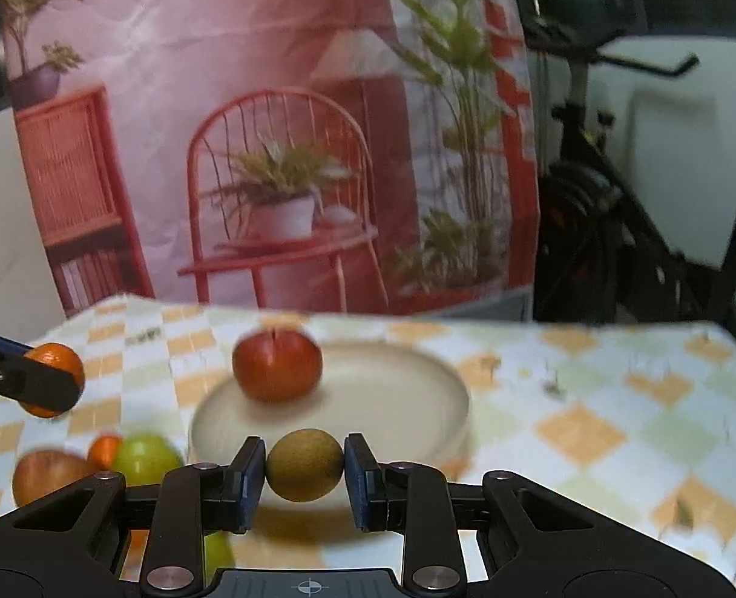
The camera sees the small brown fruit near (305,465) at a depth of 133 mm.
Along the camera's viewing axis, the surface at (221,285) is 970 mm out.
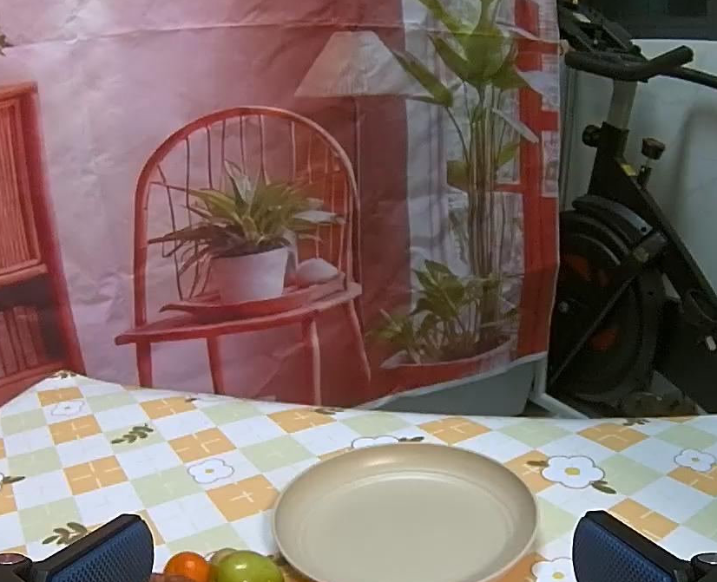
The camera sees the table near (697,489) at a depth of 485 mm.
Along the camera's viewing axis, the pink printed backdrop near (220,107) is 1030 mm out.
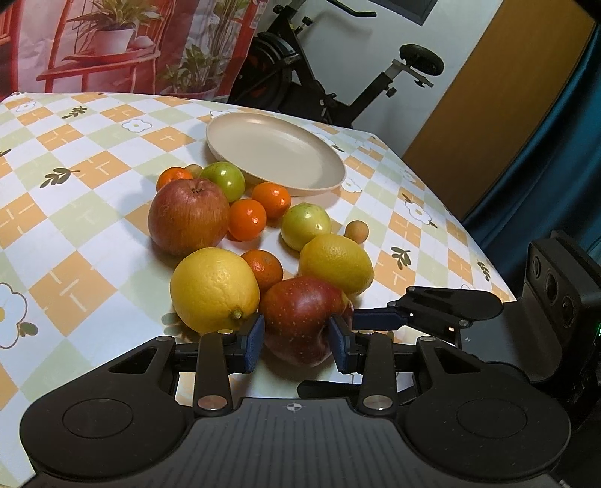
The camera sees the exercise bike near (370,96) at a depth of 1058 mm.
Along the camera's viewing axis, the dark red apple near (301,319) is 149 mm out.
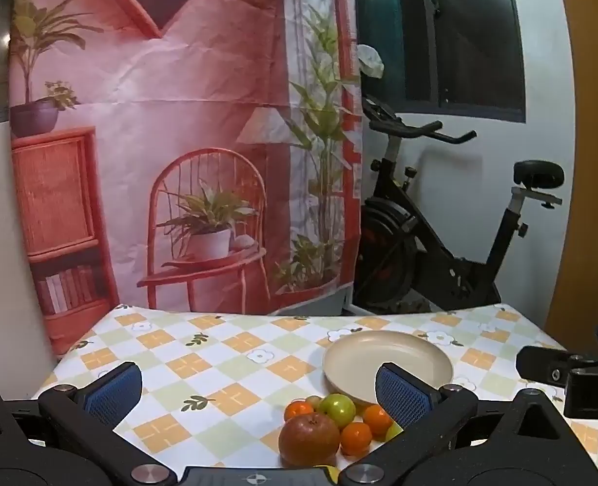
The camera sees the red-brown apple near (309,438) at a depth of 323 mm.
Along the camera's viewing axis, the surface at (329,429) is 339 mm out.
